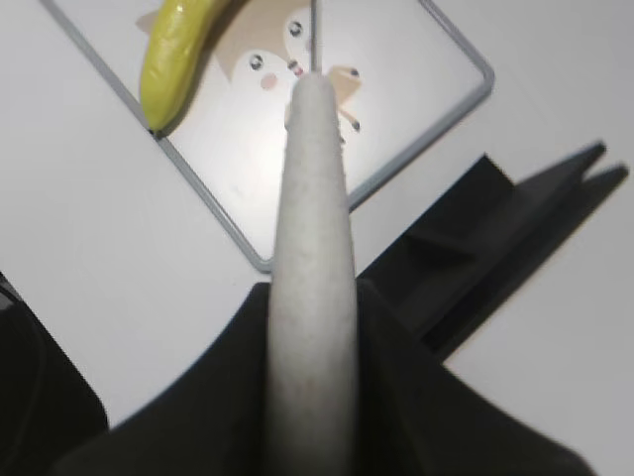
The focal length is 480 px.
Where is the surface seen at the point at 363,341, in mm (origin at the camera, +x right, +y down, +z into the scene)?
(8, 23, 93)

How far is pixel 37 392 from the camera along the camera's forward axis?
0.339 m

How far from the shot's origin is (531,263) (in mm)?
225

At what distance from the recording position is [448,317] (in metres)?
0.226

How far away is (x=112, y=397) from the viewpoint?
0.342m

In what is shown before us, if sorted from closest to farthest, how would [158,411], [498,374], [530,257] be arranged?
[158,411], [530,257], [498,374]

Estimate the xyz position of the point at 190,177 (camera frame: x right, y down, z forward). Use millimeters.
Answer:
(-92, -31, 350)

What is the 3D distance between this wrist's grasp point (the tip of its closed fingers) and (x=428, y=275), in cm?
20.2

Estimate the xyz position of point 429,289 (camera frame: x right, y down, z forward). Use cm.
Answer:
(6.2, 3.9, 27.2)

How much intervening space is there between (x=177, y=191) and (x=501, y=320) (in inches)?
9.73

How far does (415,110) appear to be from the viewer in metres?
0.348

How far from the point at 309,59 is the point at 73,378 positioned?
279 millimetres

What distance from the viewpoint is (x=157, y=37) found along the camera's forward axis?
324mm

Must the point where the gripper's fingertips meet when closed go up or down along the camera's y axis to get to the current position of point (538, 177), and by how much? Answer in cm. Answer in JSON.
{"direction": "up", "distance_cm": 5.1}

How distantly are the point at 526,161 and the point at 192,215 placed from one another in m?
0.242

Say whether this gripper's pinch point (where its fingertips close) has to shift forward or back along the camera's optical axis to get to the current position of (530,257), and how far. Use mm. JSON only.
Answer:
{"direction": "forward", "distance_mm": 104}

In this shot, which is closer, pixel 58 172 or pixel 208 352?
pixel 208 352

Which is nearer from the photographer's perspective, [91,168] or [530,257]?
[530,257]

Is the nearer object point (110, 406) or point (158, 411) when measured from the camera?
point (158, 411)

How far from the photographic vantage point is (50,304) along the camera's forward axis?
35.0 cm

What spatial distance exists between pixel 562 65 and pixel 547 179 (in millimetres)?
133

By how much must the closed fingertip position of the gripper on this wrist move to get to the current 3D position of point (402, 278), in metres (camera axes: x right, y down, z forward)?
(0.059, 0.015, 0.216)

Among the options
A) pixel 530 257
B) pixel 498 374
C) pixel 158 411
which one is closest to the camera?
pixel 158 411

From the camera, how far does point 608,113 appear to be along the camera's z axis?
34.8 centimetres

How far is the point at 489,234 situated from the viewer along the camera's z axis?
26.3 centimetres

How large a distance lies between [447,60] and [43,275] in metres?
0.328

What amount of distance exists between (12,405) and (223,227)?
18.9 cm
